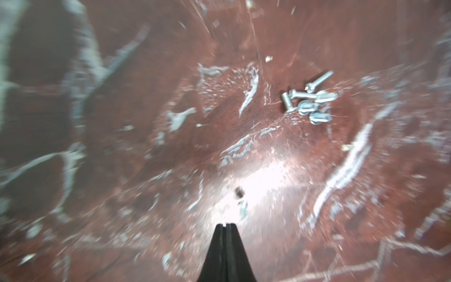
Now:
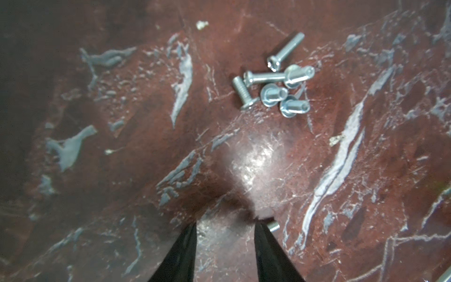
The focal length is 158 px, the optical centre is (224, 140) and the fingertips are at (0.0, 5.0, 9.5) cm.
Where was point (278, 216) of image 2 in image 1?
[296, 195]
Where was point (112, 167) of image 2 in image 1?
[198, 135]
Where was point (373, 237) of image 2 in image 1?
[371, 234]
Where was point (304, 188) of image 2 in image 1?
[319, 178]
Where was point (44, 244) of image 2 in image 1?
[147, 175]
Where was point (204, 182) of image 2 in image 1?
[250, 157]
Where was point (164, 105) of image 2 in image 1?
[236, 102]
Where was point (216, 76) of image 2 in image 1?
[271, 90]
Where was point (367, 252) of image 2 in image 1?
[364, 246]
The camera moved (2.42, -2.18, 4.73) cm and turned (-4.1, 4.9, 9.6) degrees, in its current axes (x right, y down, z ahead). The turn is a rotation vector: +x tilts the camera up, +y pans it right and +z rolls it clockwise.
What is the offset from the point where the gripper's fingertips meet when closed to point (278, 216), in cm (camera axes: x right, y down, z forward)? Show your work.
In image 1: (296, 195)
Lens distortion: small
Corrected for the turn = (296, 195) rotated by (4.1, -4.9, -9.6) degrees = (286, 170)
Parallax in y = 170 - 216 = -46 px
Pixels from centre = 170 - 140 = 30 px
Depth = (focal length * move down - pixels from centre * move ahead) / parallax = (158 * (-2.18) - 30 * 4.73) / (-46) = (-344.44 - 141.9) / (-46) = -486.34 / (-46) = 10.6 cm
Right of the camera ≈ 3.6 cm
Down from the camera ≈ 4.8 cm
From the fingertips = (right, down, depth) - fingertips = (3.6, 4.8, 10.6) - (0.0, 5.0, 9.5) = (3.6, -0.2, 1.1) cm
Between the fingers? maybe
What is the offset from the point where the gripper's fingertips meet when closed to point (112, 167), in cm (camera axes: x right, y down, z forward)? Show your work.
In image 1: (198, 135)
Lens distortion: small
Corrected for the turn = (198, 135) rotated by (4.1, -4.9, -9.6) degrees = (182, 129)
Parallax in x = 182 - 112 = 70 px
Pixels from centre = 182 - 224 = -42 px
Depth = (focal length * move right - pixels from centre * move ahead) / parallax = (158 * 2.42 - (-42) * 4.73) / 70 = (382.36 - (-198.66)) / 70 = 581.02 / 70 = 8.3 cm
Right of the camera = (x - centre x) * depth / focal length = (112 - 224) * 8.3 / 158 = -5.9 cm
Down from the camera = (y - centre y) * depth / focal length = (167 - 140) * 8.3 / 158 = 1.4 cm
From the fingertips = (right, down, depth) - fingertips = (-5.9, 1.4, 8.3) - (0.0, 5.0, 9.5) = (-5.9, -3.6, -1.2) cm
Between the fingers? no
